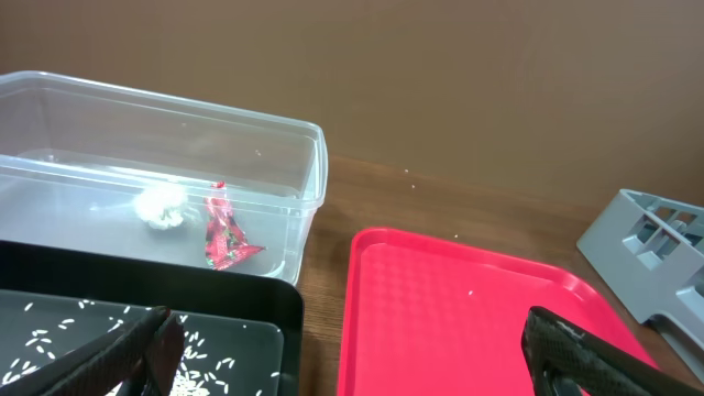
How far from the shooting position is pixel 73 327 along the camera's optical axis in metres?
0.25

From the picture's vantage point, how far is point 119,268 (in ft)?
0.86

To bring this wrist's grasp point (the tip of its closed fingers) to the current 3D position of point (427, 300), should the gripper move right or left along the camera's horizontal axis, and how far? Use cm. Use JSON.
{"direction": "right", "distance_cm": 7.5}

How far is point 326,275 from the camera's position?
357 millimetres

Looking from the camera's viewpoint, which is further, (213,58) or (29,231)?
(213,58)

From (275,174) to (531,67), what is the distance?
427 mm

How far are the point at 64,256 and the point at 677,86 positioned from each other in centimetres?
82.4

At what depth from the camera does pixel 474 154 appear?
62.6cm

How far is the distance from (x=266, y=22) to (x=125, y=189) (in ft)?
1.21

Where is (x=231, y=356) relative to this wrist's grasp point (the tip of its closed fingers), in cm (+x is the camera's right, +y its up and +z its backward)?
(-8.7, -8.1, -16.3)

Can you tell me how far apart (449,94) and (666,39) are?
326 mm

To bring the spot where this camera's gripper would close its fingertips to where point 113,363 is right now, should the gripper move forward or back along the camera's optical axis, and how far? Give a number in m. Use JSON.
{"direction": "back", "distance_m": 0.025}

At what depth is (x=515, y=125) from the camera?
59.9cm

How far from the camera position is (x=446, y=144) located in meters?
0.62

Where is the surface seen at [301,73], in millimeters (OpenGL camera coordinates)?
(-78, 195, -553)

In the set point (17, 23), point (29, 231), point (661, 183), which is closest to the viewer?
point (29, 231)

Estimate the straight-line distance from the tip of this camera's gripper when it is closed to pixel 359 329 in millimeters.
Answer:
224

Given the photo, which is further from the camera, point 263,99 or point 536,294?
point 263,99

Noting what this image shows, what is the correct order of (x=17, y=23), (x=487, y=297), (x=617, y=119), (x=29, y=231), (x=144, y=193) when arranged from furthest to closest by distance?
(x=617, y=119) > (x=17, y=23) > (x=487, y=297) > (x=29, y=231) > (x=144, y=193)

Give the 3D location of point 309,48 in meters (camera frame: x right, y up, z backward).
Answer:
(-0.064, 0.225, -0.534)

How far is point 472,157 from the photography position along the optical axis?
2.062ft

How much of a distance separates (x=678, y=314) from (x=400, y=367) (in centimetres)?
31.0

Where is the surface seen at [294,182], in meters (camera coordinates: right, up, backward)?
(-0.073, 0.021, -0.451)

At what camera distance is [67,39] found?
0.52 m

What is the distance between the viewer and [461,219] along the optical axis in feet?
1.70

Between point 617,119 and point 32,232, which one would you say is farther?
point 617,119

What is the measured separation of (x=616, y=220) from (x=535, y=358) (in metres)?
0.49
